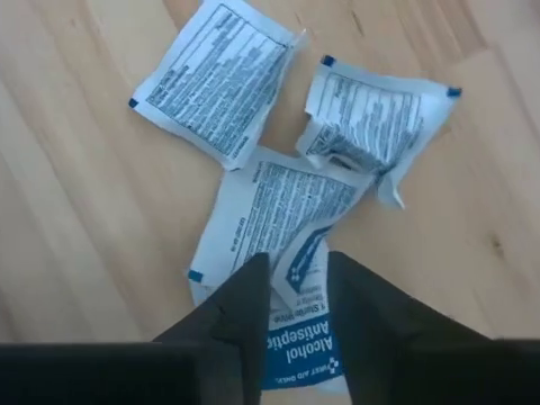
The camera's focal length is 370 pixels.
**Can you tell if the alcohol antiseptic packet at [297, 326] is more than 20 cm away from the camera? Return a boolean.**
false

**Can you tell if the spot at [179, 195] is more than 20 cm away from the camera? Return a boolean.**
false

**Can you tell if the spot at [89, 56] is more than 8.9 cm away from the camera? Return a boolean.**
true

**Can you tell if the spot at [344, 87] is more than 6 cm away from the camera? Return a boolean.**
true

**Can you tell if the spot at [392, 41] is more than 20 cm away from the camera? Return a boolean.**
false

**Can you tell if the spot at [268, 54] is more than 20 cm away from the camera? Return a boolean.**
false

